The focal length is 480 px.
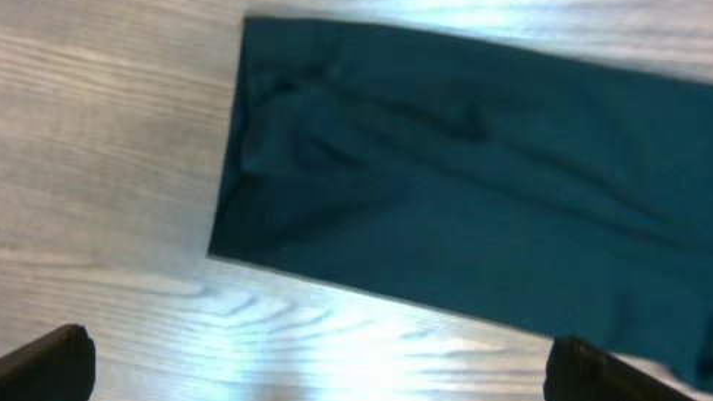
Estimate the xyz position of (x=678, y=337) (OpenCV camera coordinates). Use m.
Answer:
(0.263, 0.112, 0.410)

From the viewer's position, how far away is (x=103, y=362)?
38.5 cm

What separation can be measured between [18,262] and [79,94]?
0.478ft

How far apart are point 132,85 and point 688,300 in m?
0.468

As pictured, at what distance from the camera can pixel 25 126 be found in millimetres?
336

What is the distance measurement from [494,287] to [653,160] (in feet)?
0.507

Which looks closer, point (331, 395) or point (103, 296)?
point (103, 296)

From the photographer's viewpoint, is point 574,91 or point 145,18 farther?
point 574,91

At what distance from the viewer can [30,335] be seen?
0.374 meters

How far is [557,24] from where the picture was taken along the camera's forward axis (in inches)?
13.80

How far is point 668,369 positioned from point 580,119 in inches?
9.12

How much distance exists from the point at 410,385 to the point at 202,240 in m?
0.212

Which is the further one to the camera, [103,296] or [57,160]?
[103,296]

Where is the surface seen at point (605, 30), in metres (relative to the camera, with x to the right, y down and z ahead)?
(0.181, -0.125, 0.354)

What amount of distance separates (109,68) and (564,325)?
40.9cm

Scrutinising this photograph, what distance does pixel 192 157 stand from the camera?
13.84 inches

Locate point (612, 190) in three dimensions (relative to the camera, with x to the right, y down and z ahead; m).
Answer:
(0.194, -0.008, 0.375)

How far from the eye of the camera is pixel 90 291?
370 millimetres

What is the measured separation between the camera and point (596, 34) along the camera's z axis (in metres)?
0.354

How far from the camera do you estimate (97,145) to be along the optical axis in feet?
1.126

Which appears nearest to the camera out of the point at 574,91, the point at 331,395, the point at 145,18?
the point at 145,18

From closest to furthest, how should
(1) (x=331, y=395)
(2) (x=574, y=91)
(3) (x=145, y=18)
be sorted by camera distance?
(3) (x=145, y=18)
(2) (x=574, y=91)
(1) (x=331, y=395)

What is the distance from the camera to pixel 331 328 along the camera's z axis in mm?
393
